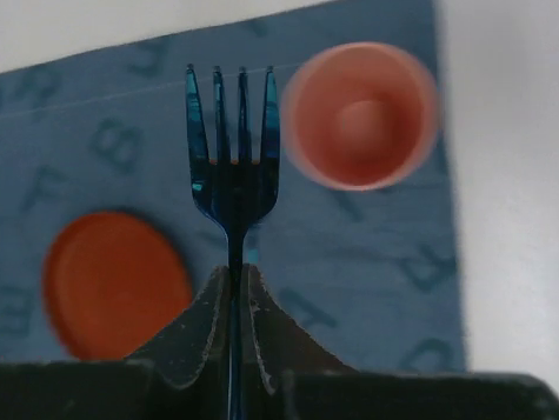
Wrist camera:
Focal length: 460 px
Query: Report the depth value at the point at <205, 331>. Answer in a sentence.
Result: In this image, the depth of the point at <205, 331> is roughly 9 centimeters.
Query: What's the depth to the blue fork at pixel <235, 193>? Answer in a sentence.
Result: Relative to the camera, the blue fork at pixel <235, 193> sits at a depth of 14 centimeters.
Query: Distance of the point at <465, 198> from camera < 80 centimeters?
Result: yes
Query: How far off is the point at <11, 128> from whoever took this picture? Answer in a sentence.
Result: Looking through the camera, the point at <11, 128> is about 48 centimeters away.
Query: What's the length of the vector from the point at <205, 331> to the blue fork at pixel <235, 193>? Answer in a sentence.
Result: A straight line from the point at <205, 331> to the blue fork at pixel <235, 193> would be 6 centimeters long.
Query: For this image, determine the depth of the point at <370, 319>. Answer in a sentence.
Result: The distance between the camera and the point at <370, 319> comes out to 41 centimeters.
